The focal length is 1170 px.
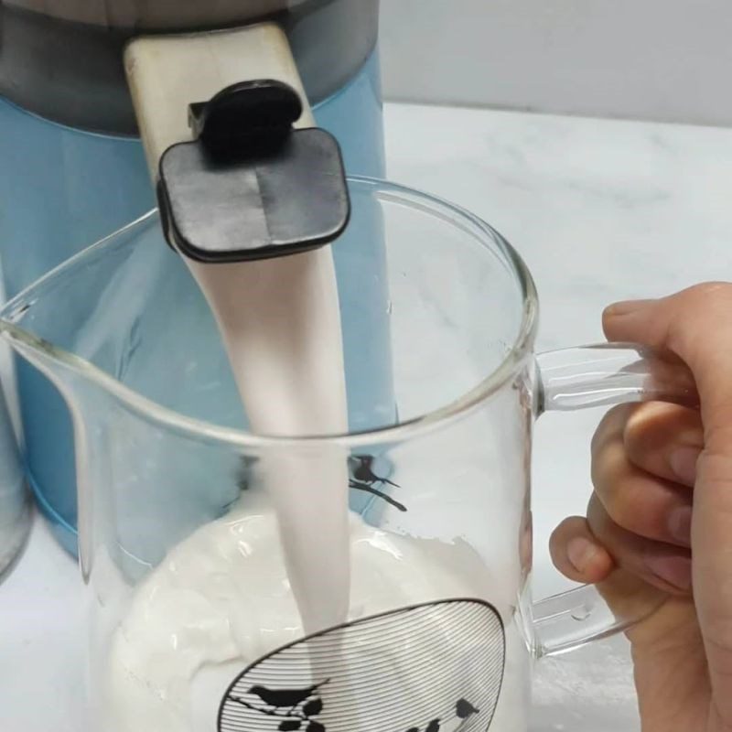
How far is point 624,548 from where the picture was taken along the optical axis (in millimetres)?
356

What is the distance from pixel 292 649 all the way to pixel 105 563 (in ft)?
0.22

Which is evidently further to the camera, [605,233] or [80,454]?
[605,233]

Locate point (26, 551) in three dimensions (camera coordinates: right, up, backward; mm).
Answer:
(-125, -68, -433)

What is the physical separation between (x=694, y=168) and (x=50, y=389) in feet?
1.20

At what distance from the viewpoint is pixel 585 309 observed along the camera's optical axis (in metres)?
0.53

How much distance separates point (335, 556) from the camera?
27 centimetres

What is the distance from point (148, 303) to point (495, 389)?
12cm

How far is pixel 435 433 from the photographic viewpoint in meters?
0.24

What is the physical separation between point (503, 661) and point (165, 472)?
0.09 meters

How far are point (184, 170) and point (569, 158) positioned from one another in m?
0.39

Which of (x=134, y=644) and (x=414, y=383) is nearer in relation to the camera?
(x=134, y=644)

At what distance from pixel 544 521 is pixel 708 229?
21 cm

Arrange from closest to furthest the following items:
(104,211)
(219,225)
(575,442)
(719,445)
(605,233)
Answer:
(219,225) < (719,445) < (104,211) < (575,442) < (605,233)

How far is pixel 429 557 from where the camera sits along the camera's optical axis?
306 millimetres

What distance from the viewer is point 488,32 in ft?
1.89

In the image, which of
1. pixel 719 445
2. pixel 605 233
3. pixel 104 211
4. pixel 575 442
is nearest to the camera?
pixel 719 445

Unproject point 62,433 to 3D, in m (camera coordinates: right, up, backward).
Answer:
(-0.10, -0.02, -0.39)

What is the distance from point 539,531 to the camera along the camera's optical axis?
0.44m

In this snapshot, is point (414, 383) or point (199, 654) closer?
point (199, 654)

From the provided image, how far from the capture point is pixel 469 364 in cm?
32

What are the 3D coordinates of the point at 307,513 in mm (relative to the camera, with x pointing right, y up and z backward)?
(-13, -33, -259)

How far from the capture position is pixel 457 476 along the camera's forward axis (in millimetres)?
271
